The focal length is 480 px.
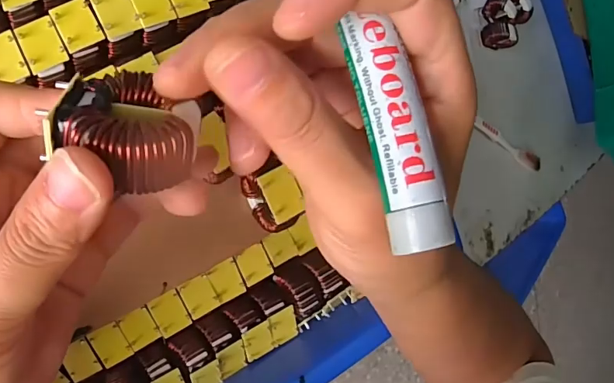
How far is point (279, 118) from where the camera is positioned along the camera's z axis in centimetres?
11.4

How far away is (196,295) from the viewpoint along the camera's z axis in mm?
257

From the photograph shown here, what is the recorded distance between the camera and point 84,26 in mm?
192

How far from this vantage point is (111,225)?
0.151 m

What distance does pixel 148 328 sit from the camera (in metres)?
0.244

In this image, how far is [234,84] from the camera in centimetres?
10.8

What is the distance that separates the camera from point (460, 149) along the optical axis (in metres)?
0.139

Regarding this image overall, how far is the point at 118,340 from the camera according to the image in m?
0.236

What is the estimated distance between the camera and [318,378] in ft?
0.806
